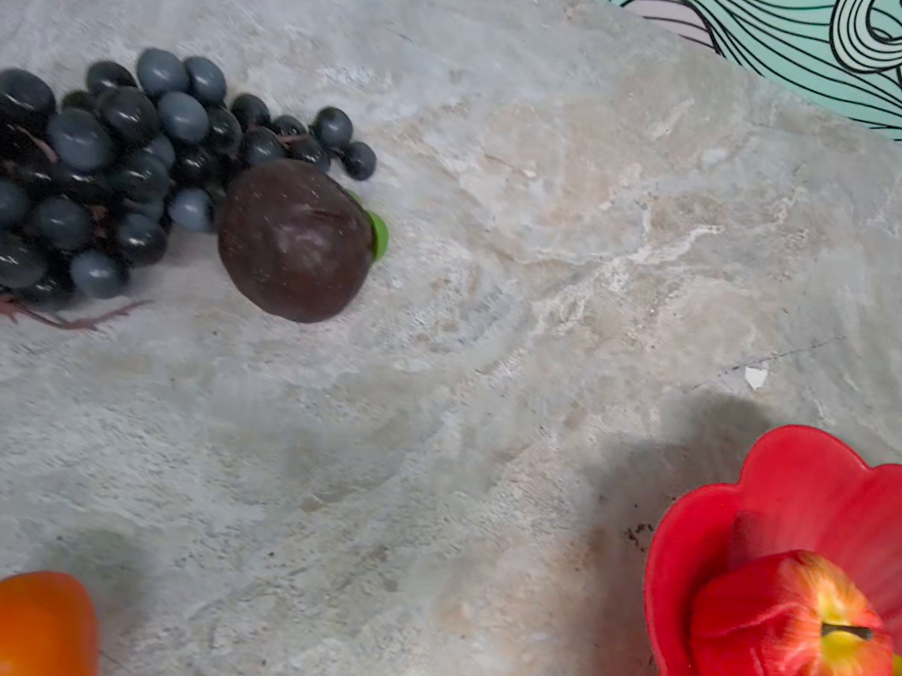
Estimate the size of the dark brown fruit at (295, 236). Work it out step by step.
True size ≈ 5.7 cm
Edges: (245, 296), (338, 185)
Size in pixels = √((338 − 245)² + (296 − 185)²) = 145 px
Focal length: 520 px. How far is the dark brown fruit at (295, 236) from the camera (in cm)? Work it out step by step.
Distance = focal length × true size / size in pixels = 520 × 5.7 / 145 = 20.4 cm
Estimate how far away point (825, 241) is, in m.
0.42
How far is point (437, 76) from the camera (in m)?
0.34
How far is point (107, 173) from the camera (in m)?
0.19
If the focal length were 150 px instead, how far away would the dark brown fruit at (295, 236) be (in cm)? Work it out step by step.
Distance = focal length × true size / size in pixels = 150 × 5.7 / 145 = 5.9 cm
